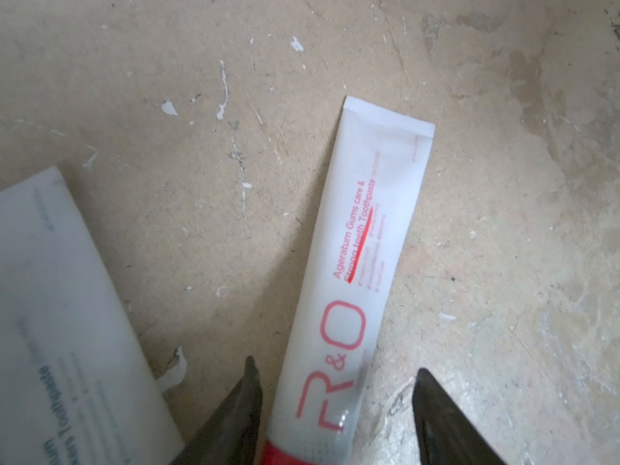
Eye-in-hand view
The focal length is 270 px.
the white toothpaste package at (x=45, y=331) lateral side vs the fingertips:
left
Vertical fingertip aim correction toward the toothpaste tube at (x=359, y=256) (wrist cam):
up
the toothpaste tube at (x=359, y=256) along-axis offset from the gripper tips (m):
0.032
